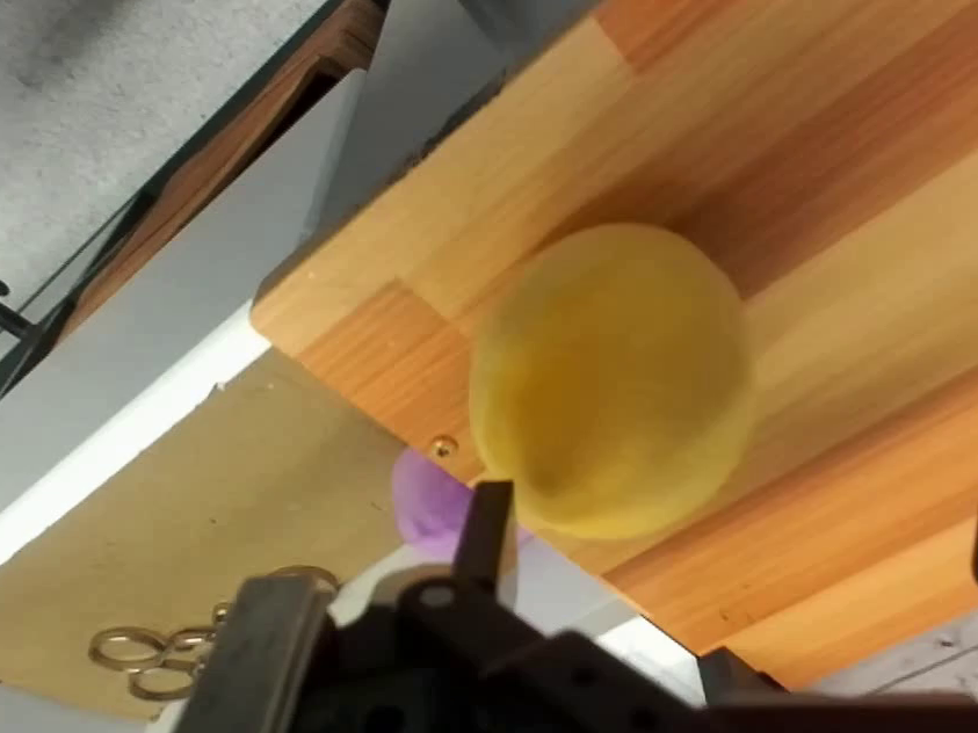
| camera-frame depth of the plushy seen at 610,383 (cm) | 16 |
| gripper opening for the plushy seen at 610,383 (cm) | 6 |
